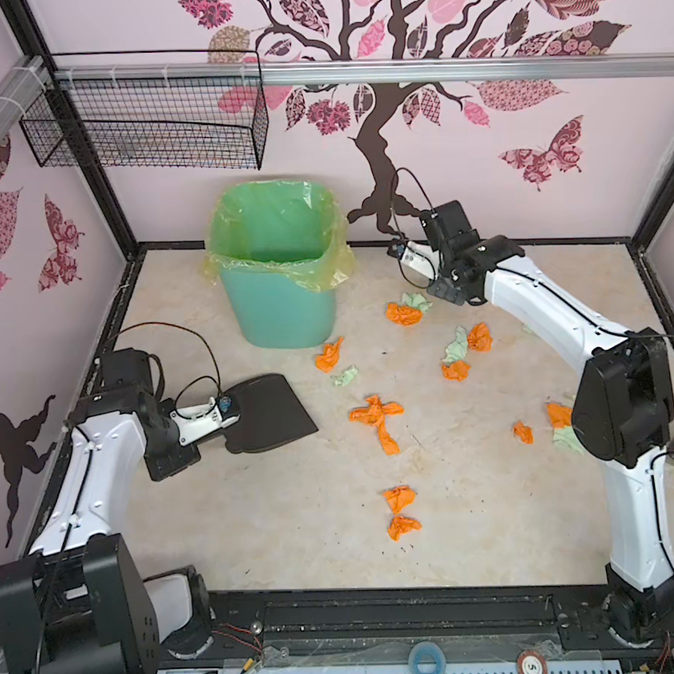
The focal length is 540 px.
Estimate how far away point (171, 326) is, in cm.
73.7
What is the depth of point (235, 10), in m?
0.873
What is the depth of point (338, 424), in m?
0.949
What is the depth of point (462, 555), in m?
0.822
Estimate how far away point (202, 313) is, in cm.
111.7
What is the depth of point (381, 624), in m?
0.769
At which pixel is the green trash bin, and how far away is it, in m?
(279, 249), 1.029 m
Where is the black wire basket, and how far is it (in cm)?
(220, 123), 81.9 cm
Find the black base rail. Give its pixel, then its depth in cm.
(260, 635), 74.6 cm
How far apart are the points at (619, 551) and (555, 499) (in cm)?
21.7
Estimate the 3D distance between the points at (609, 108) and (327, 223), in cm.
61.7
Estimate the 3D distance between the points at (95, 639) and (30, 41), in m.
0.876
